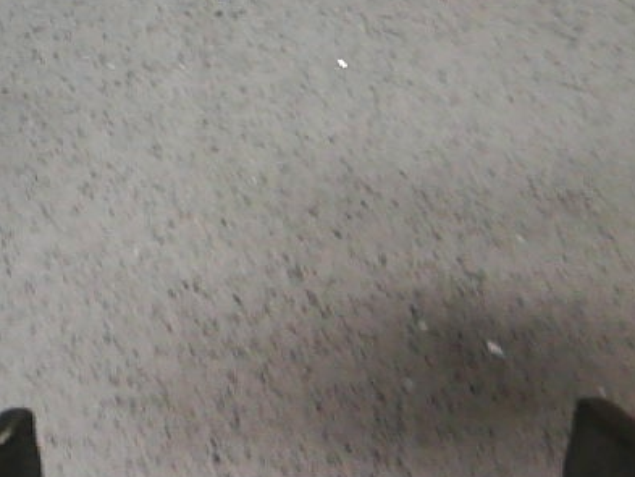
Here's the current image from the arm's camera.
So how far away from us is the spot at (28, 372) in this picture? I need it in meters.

0.307 meters.

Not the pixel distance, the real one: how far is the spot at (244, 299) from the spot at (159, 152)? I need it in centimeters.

7.3 centimeters.

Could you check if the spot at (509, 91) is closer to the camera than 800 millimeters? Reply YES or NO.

YES.

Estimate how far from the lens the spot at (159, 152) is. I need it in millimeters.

334 millimeters.

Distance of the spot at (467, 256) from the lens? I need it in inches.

13.0 inches.

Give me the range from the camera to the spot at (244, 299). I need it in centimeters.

32.0 centimeters.

